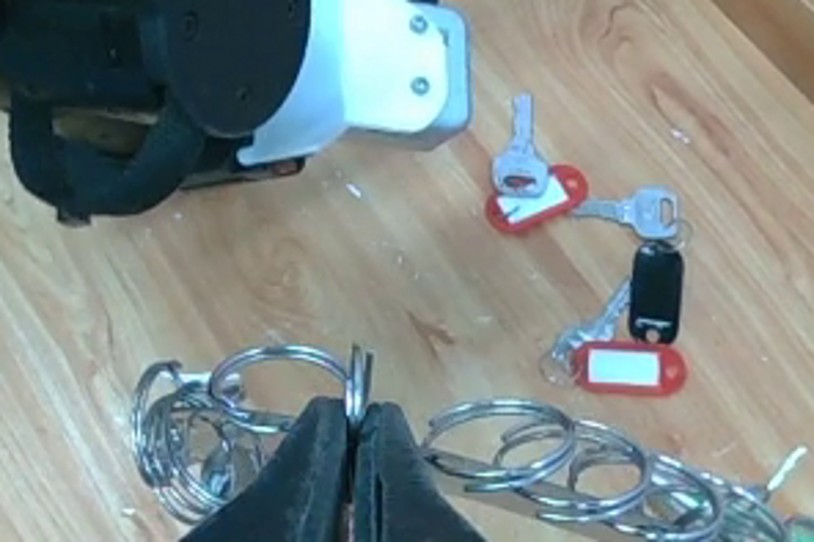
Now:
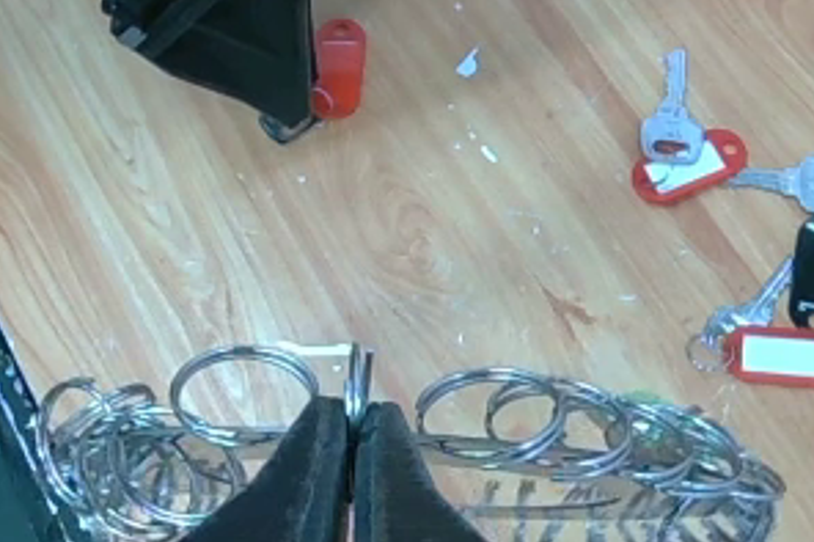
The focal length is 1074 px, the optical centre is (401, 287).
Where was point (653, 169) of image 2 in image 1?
[504, 201]
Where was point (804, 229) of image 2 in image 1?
[639, 254]
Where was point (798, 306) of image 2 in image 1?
[637, 323]
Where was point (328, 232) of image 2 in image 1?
[205, 265]
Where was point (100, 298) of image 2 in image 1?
out of view
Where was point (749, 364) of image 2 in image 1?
[595, 376]
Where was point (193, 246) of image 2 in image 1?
[74, 281]
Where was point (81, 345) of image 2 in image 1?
out of view
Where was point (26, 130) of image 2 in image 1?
out of view
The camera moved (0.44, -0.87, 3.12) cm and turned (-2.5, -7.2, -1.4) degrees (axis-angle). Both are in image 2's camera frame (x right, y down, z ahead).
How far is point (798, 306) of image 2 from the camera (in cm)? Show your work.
Match in image 1: (637, 323)
Lens distortion: small
With the camera's turn undone = (637, 323) rotated by (2.5, 7.2, 1.4) degrees = (783, 284)
Shift in y = 284 - 306 = -22 px
Pixels from centre = 284 - 287 = -3 px
Depth = (focal length * move down - pixels from centre * move ahead) / shift = (1074 * (-0.87) - (-3) * 3.12) / (-22) = (-934.38 - (-9.36)) / (-22) = -925.02 / (-22) = 42.0 cm
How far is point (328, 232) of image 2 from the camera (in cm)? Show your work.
Match in image 1: (205, 265)
Lens distortion: small
With the camera's turn undone = (205, 265) rotated by (2.5, 7.2, 1.4) degrees = (343, 216)
Shift in y = 216 - 232 = -16 px
Pixels from centre = 216 - 287 = -71 px
Depth = (focal length * move down - pixels from centre * move ahead) / shift = (1074 * (-0.87) - (-71) * 3.12) / (-16) = (-934.38 - (-221.52)) / (-16) = -712.86 / (-16) = 44.6 cm
